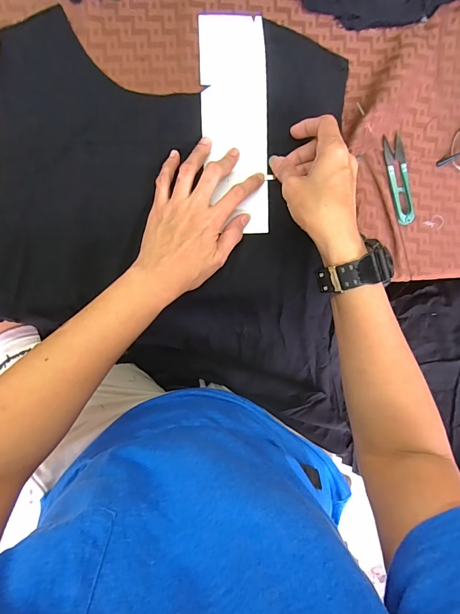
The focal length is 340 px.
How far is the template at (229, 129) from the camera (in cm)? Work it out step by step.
Edge pixels: (236, 15), (244, 233)
Physical size: about 24.2 cm
Size in pixels = sqrt((244 - 236)^2 + (233 - 15)^2) = 218 px
Depth = focal length * physical size / size in pixels = 340 * 24.2 / 218 = 37.7 cm
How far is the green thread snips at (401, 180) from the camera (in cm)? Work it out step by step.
Edge pixels: (385, 136), (402, 226)
Physical size: about 10.6 cm
Size in pixels = sqrt((402 - 385)^2 + (226 - 136)^2) = 92 px
Depth = focal length * physical size / size in pixels = 340 * 10.6 / 92 = 39.2 cm
